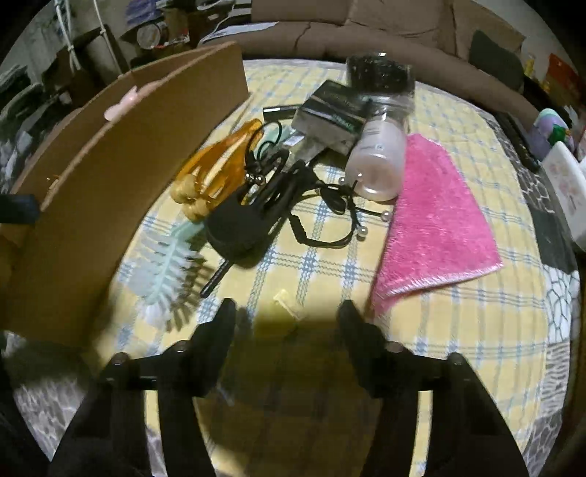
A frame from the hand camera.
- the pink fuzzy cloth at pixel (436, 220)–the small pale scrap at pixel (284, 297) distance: 0.12m
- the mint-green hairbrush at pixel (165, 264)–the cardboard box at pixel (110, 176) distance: 0.08m
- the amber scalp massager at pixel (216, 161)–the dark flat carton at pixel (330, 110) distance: 0.10m
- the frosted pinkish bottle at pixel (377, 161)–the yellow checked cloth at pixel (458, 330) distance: 0.14m
